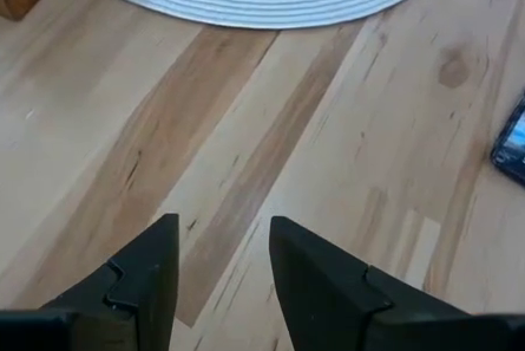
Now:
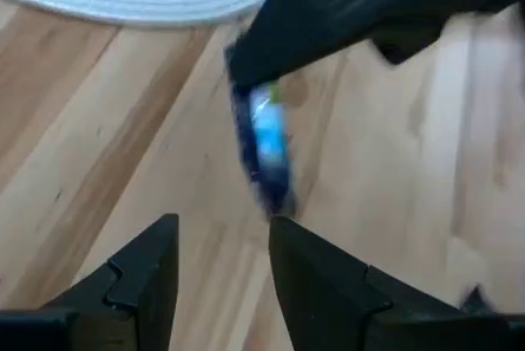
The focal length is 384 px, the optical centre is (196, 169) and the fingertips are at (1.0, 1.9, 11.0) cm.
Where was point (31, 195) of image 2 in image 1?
[215, 161]
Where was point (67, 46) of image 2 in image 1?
[237, 51]
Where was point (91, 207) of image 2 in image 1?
[261, 171]
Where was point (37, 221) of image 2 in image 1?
[220, 180]
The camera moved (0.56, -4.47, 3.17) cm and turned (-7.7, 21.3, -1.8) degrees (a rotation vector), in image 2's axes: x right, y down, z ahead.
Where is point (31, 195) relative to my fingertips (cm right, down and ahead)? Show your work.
In image 1: (215, 161)
Lens distortion: small
Corrected for the turn = (215, 161) rotated by (7.7, -21.3, 1.8) degrees = (68, 105)
Shift in y = 105 − 195 = -90 px
Pixels from centre = 105 − 169 = -64 px
Depth = (focal length × move down − pixels from centre × move ahead) ÷ shift = (384 × (-4.47) − (-64) × 3.17) ÷ (-90) = (-1716.48 − (-202.88)) ÷ (-90) = -1513.6 ÷ (-90) = 16.8 cm
Right of the camera = (x − centre x) × depth ÷ focal length = (31 − 196) × 16.8 ÷ 384 = -7.2 cm
Down from the camera = (y − centre y) × depth ÷ focal length = (195 − 169) × 16.8 ÷ 384 = 1.1 cm
From the fingertips = (right, down, depth) − fingertips = (-7.2, 1.1, 16.8) − (1.0, 1.9, 11.0) = (-8.2, -0.8, 5.8) cm
If I closed now, would that point be between the fingertips? no
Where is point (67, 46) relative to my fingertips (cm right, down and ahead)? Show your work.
In image 1: (237, 51)
Lens distortion: small
Corrected for the turn = (237, 51) rotated by (7.7, -21.3, 1.8) degrees = (95, -14)
Shift in y = -14 − 46 = -60 px
Pixels from centre = -14 − 169 = -183 px
Depth = (focal length × move down − pixels from centre × move ahead) ÷ shift = (384 × (-4.47) − (-183) × 3.17) ÷ (-60) = (-1716.48 − (-580.11)) ÷ (-60) = -1136.37 ÷ (-60) = 18.9 cm
Right of the camera = (x − centre x) × depth ÷ focal length = (67 − 196) × 18.9 ÷ 384 = -6.3 cm
Down from the camera = (y − centre y) × depth ÷ focal length = (46 − 169) × 18.9 ÷ 384 = -6.1 cm
From the fingertips = (right, down, depth) − fingertips = (-6.3, -6.1, 18.9) − (1.0, 1.9, 11.0) = (-7.3, -8.0, 7.9) cm
If I closed now, would that point be between the fingertips? no
